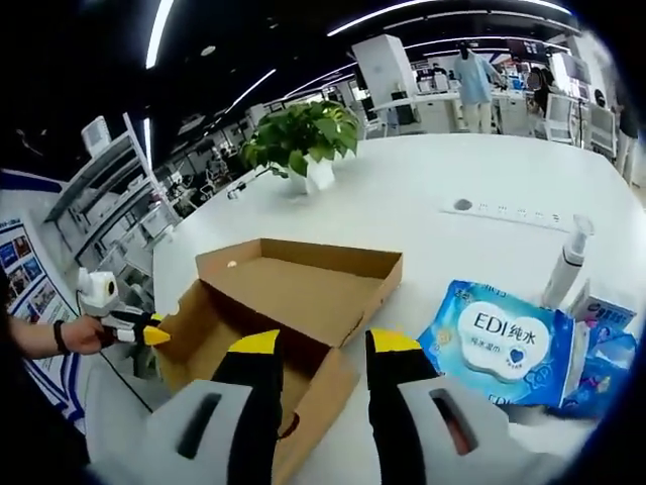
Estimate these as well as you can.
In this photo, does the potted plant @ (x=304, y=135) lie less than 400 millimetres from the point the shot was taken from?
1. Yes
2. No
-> 2.
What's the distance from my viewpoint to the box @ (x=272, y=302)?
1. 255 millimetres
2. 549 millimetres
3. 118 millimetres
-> 1.
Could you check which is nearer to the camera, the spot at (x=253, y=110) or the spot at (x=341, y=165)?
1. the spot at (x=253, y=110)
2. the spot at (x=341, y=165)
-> 2.
